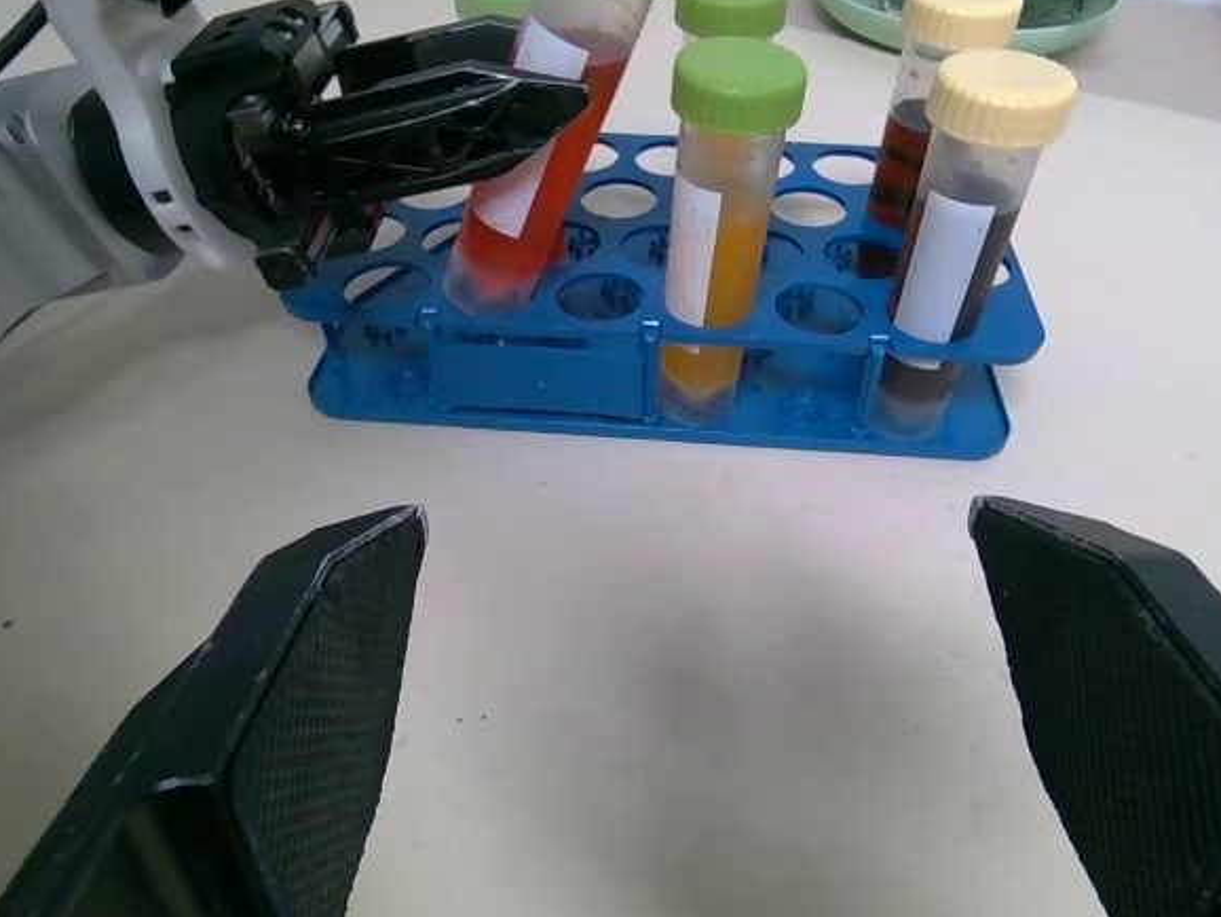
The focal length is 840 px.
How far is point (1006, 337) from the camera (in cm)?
24.7
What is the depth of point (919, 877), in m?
0.187
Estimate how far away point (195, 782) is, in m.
0.055
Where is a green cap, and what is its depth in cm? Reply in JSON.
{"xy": [738, 87], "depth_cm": 19.9}
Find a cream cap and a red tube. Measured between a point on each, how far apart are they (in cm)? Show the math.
Cream cap: at (1002, 100), depth ~ 20.0 cm
Red tube: at (533, 161), depth ~ 22.3 cm
Offset in the image plane ~ 11.6 cm
Depth offset = 22.3 - 20.0 = 2.3 cm
Straight-line distance = sqrt(offset in the image plane**2 + depth offset**2) = sqrt(11.6**2 + 2.3**2) = 11.8 cm
